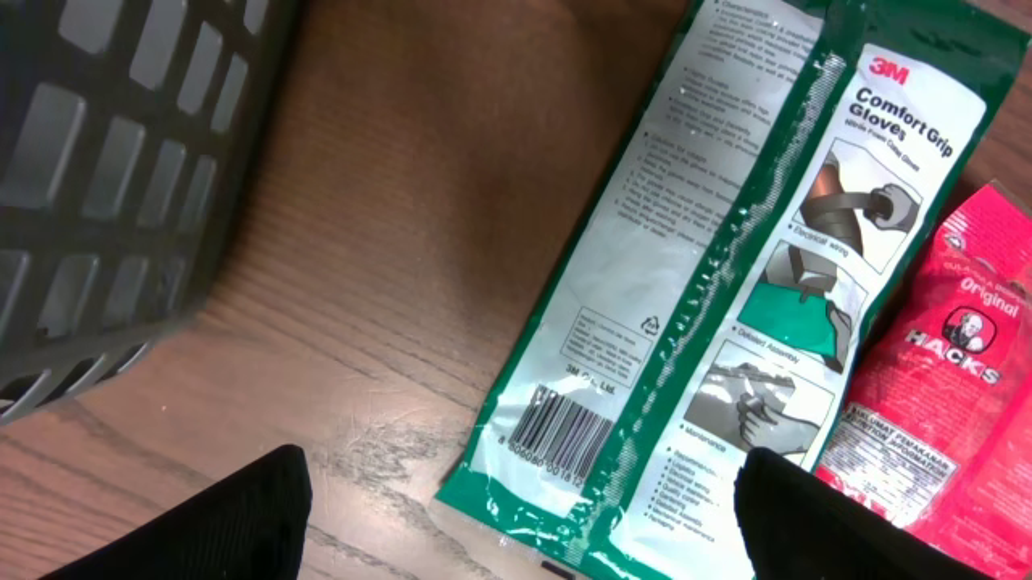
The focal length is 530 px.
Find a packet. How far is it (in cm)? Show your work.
Position in the image: (811, 123)
Endpoints: (597, 198), (862, 334)
Size in the image = sqrt((862 - 597)^2 + (334 - 198)^2) = 298 px
True size ≈ 12.5 cm
Depth = focal length * true size / size in the image = 530 * 12.5 / 298 = 22.2 cm
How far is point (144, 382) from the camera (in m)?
0.23
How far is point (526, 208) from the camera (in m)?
0.23
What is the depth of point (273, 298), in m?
0.23
